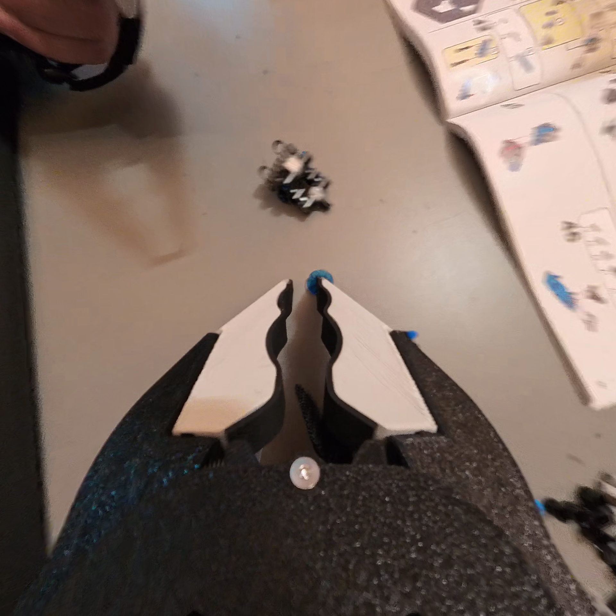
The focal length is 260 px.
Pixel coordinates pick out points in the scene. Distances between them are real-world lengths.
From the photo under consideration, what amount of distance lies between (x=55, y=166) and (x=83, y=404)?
17.0 cm

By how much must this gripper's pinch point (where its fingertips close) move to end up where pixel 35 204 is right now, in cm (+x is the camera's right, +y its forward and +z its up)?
(-19.0, 2.9, 5.7)

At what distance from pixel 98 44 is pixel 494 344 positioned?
267 millimetres

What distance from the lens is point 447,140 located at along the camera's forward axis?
0.168 meters

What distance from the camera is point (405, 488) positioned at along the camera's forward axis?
0.161 feet

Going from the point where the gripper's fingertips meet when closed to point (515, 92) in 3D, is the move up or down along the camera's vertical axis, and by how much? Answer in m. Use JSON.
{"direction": "up", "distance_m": 0.121}

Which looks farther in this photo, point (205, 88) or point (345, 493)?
point (205, 88)

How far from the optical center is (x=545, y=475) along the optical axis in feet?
0.429

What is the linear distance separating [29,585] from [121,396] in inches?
3.81

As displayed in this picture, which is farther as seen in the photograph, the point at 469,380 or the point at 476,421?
the point at 469,380

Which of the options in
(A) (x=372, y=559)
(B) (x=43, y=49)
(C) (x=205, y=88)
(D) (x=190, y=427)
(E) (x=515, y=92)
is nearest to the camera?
(A) (x=372, y=559)

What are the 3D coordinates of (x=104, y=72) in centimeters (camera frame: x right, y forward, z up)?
(-12.7, 16.1, 14.7)

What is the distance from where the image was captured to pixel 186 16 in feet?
0.658

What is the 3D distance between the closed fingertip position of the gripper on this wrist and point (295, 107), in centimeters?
12.8

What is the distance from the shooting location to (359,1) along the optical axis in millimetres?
191

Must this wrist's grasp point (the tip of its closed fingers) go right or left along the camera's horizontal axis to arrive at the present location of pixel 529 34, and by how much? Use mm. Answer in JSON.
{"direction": "right", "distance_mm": 139}

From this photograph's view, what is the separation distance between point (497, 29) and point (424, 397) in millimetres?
238

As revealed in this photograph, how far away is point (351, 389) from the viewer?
0.073m

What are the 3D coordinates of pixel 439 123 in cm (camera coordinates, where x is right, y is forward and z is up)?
(8.7, 17.1, 12.2)

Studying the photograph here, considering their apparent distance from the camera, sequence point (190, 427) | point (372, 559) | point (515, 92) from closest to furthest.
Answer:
point (372, 559) < point (190, 427) < point (515, 92)

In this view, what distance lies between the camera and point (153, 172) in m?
0.179

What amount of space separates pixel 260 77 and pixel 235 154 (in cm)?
6.4

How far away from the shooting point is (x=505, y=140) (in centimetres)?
15.0

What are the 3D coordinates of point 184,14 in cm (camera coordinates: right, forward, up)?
(-9.6, 20.1, 22.8)

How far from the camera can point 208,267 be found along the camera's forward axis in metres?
0.165

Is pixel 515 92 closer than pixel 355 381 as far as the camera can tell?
No

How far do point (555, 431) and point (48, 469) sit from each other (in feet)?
0.924
